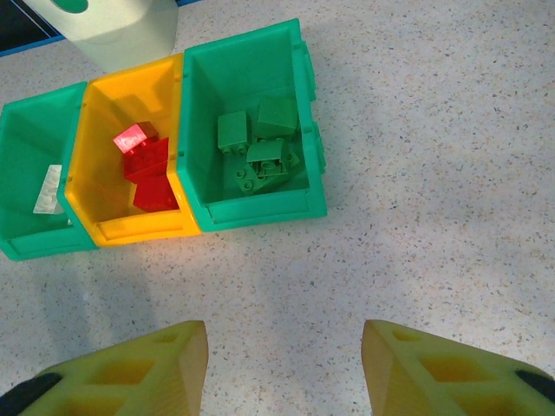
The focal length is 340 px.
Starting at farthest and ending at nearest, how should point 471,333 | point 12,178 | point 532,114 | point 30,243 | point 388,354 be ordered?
point 12,178 → point 30,243 → point 532,114 → point 471,333 → point 388,354

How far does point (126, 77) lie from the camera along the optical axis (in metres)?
0.361

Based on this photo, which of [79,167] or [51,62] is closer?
[79,167]

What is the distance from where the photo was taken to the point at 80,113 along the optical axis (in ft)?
1.173

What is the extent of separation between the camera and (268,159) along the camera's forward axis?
298 mm

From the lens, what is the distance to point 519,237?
273 millimetres

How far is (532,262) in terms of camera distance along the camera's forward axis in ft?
0.870

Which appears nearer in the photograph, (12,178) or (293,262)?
(293,262)

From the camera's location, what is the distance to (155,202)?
1.127 feet

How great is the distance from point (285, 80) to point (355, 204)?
0.159 metres

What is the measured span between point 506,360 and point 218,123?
0.349 meters

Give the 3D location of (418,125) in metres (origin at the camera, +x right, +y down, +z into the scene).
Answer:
(0.137, -0.084, 0.330)

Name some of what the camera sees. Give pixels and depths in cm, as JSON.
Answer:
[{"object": "orange bin", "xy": [139, 227], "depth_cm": 33.1}]

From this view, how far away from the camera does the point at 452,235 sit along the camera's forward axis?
288mm

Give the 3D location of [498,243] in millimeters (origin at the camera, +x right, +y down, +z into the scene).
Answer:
(180, 27, 276)

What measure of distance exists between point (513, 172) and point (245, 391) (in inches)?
11.81

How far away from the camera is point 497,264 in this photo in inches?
10.68

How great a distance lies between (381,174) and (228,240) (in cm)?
16.5
